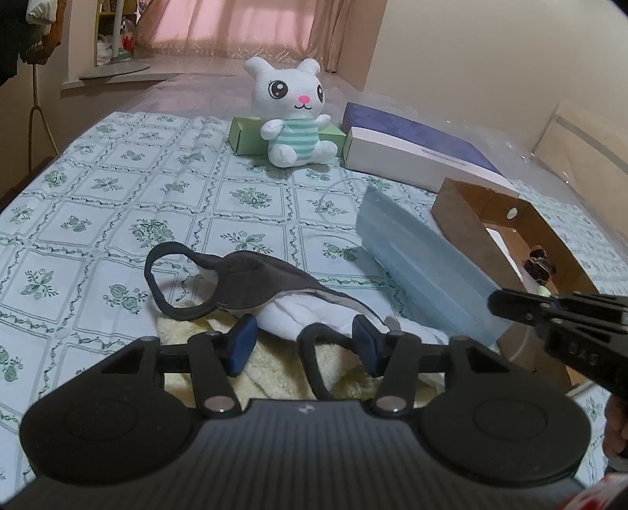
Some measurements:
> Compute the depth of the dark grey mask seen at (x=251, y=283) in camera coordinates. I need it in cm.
Roughly 16.8 cm.
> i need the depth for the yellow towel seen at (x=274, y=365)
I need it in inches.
Roughly 6.1 in from the viewpoint.
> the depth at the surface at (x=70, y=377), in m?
0.143 m from the camera.
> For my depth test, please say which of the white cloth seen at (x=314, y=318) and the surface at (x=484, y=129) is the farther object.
The surface at (x=484, y=129) is further.
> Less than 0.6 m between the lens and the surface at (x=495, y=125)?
No.
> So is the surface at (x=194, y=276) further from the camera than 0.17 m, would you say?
Yes.
